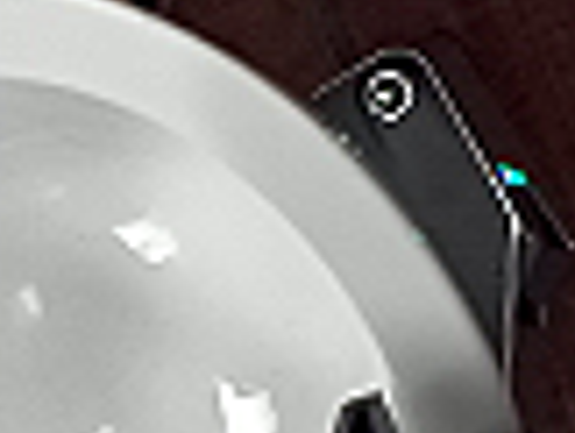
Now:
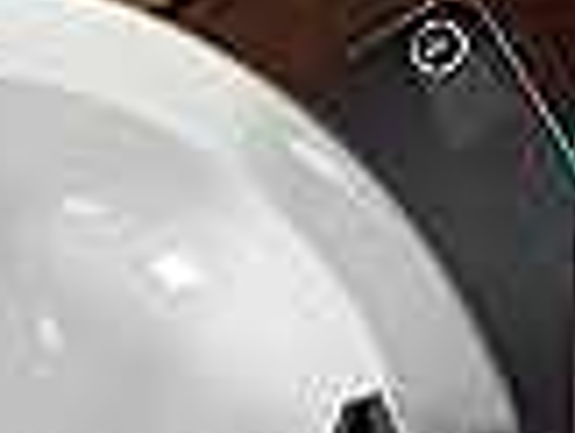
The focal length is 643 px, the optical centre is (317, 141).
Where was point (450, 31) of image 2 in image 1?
[396, 82]
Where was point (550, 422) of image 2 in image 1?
hidden
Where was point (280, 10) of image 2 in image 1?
[238, 23]
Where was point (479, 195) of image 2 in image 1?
[424, 219]
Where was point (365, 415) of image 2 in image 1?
on the gripper
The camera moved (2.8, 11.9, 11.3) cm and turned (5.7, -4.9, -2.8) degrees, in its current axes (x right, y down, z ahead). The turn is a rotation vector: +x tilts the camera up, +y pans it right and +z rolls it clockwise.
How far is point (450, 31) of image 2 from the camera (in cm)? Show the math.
Match in image 1: (396, 82)
Lens distortion: small
With the camera's turn undone = (396, 82) rotated by (-5.7, 4.9, 2.8) degrees = (453, 151)
Parallax in y = 151 - 31 = 120 px
Pixels from centre = 151 - 141 = 10 px
Depth = (focal length * move down - pixels from centre * move ahead) / parallax = (643 * 11.9 - 10 * 11.3) / 120 = (7651.7 - 113) / 120 = 7538.7 / 120 = 62.8 cm
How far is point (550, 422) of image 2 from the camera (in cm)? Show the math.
Match in image 1: hidden, so can't triangulate
Depth ~ 53.4 cm
